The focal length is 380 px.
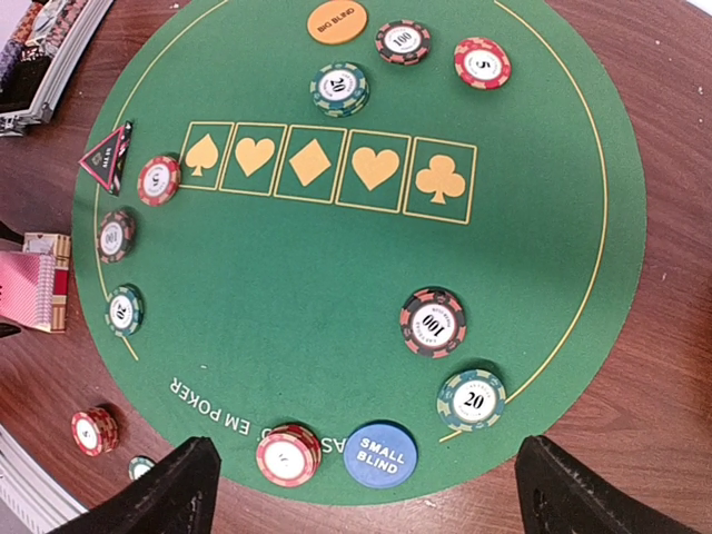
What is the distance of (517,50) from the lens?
24.4 centimetres

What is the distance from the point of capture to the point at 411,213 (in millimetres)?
242

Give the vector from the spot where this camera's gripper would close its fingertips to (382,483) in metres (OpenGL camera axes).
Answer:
(0.012, -0.091, -0.130)

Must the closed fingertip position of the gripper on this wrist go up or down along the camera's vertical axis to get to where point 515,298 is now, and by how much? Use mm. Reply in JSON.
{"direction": "up", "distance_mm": 32}

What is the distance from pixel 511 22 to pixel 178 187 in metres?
0.298

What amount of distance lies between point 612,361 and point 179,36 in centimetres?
45.8

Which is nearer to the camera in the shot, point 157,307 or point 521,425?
point 521,425

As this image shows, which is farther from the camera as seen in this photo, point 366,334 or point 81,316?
point 81,316

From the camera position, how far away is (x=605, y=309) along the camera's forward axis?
0.716 ft

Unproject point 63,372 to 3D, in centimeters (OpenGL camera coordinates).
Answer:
(-28.6, -10.4, -27.4)

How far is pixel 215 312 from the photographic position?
0.833 feet

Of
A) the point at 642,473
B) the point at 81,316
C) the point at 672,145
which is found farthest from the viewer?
the point at 81,316

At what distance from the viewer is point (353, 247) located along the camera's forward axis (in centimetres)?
24.5

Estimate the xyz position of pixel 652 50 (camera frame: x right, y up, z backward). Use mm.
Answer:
(261, 191, -230)

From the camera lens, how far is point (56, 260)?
264mm

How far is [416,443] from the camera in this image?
226 mm

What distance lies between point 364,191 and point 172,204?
5.93 inches

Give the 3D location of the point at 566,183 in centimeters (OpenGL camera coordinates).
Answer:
(14.1, 5.6, -23.0)

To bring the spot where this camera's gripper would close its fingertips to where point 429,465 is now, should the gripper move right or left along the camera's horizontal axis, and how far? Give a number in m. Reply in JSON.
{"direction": "right", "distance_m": 0.044}

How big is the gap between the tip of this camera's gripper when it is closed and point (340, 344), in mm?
149

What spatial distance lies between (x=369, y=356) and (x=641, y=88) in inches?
11.99

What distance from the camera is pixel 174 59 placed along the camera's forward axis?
28.7 cm

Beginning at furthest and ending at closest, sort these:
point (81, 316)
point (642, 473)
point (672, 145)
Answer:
point (81, 316) → point (672, 145) → point (642, 473)

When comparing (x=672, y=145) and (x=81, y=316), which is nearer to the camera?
(x=672, y=145)

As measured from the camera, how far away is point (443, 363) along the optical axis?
23.0 centimetres

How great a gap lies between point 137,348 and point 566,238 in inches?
12.97

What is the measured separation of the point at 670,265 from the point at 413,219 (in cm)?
19.9
